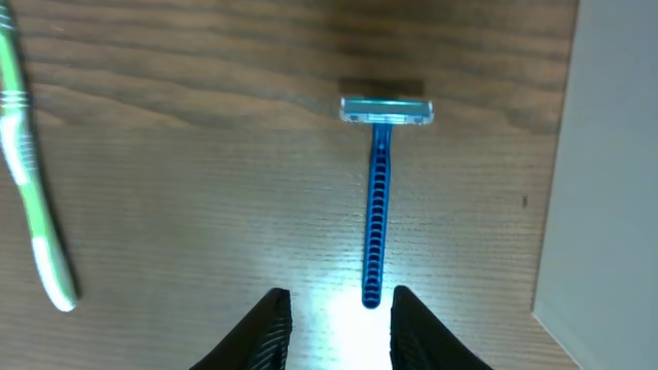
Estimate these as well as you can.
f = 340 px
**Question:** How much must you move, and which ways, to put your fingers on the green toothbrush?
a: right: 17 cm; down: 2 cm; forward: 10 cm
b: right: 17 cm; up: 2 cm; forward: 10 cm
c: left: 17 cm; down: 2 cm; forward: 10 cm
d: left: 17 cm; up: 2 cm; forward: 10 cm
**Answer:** d: left: 17 cm; up: 2 cm; forward: 10 cm

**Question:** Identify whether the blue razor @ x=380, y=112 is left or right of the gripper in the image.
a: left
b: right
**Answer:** b: right

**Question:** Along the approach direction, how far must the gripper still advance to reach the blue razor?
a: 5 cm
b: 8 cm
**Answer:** b: 8 cm

